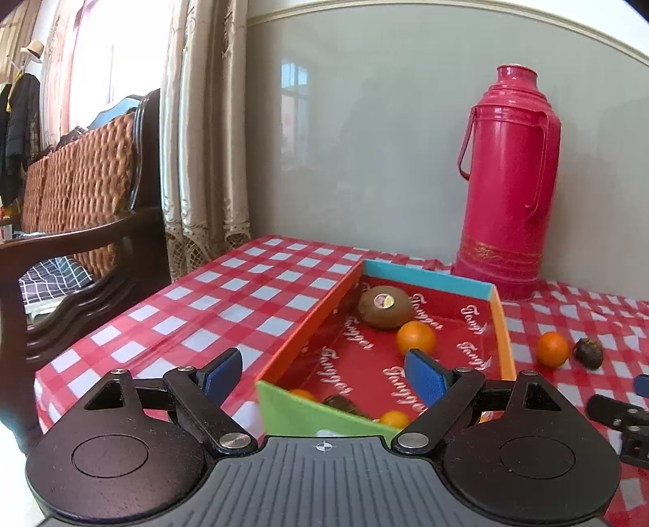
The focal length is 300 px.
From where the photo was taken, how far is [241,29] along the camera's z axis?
1.573ft

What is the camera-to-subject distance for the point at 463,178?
1.558 ft

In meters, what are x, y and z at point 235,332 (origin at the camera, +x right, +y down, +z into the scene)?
(-0.099, 0.058, 0.324)

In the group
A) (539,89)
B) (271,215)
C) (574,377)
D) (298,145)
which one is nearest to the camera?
(574,377)

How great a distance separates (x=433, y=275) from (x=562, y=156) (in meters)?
0.40

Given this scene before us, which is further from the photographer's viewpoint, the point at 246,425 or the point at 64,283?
the point at 64,283

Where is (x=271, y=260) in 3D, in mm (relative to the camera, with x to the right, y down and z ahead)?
(-93, -34, 527)

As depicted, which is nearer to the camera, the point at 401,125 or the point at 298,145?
the point at 401,125

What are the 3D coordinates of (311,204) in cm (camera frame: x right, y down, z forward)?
(-2.8, -16.8, 65.5)

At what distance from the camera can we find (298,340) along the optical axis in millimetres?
233

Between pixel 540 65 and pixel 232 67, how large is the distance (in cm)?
63.5

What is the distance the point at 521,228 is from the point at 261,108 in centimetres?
59.2

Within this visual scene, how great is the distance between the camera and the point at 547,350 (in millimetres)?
254

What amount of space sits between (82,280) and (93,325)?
0.22m

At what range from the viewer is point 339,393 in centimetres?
24.6

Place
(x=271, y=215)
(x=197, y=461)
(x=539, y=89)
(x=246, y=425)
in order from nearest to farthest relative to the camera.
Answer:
(x=197, y=461) → (x=246, y=425) → (x=539, y=89) → (x=271, y=215)

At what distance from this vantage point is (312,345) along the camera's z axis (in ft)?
0.86

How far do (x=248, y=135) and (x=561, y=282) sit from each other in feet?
2.55

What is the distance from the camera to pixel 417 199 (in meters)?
0.56

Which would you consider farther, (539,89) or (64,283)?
(64,283)

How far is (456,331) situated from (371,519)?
332 millimetres

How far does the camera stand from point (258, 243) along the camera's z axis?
2.006ft

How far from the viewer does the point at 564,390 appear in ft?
0.75
